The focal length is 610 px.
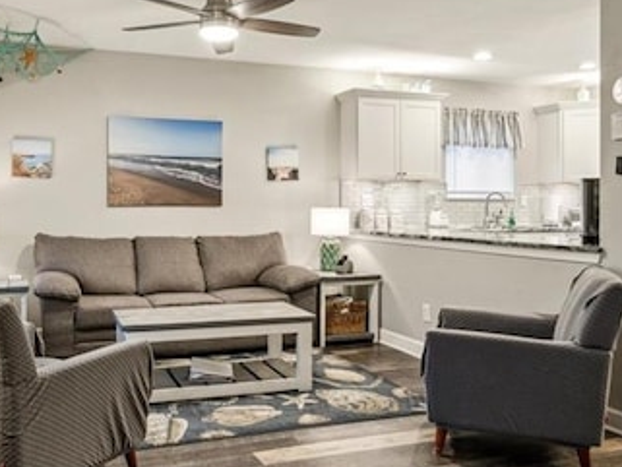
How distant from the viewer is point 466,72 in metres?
6.73

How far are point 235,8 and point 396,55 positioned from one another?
2.59 m

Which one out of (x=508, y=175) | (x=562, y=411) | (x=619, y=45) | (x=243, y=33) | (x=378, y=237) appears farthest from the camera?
(x=508, y=175)

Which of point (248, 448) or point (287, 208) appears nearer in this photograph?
point (248, 448)

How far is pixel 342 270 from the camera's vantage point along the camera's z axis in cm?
586

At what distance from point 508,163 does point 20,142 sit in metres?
5.36

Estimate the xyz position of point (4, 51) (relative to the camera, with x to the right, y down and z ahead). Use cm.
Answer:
(-247, -147, 457)

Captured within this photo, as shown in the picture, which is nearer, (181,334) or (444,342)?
(444,342)

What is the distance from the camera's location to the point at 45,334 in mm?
4360

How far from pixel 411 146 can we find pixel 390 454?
3828 mm

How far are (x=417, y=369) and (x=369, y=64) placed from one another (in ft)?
10.1

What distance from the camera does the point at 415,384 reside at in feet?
14.2

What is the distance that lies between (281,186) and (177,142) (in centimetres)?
117

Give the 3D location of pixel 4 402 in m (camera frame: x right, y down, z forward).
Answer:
(-1.11, 0.61, 2.12)

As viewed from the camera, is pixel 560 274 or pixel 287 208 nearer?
pixel 560 274

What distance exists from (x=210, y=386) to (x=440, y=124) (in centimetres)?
394

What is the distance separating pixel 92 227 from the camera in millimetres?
5439

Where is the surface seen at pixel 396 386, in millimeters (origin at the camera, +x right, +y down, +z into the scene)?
(540, 1010, 4271)

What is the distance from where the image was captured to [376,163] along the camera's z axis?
6222mm

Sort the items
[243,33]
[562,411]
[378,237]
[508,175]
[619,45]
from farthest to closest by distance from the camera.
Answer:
[508,175] > [378,237] > [243,33] > [619,45] > [562,411]

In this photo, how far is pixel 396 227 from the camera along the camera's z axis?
6.56 m

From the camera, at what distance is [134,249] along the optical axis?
536 cm

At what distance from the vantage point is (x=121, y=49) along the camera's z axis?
5344mm
